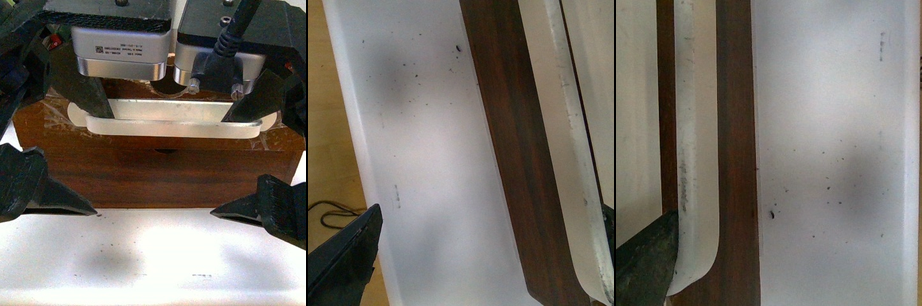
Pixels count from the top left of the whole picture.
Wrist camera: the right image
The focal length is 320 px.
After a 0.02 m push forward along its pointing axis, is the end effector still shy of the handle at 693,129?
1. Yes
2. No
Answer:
2.
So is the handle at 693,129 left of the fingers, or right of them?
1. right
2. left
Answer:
2.
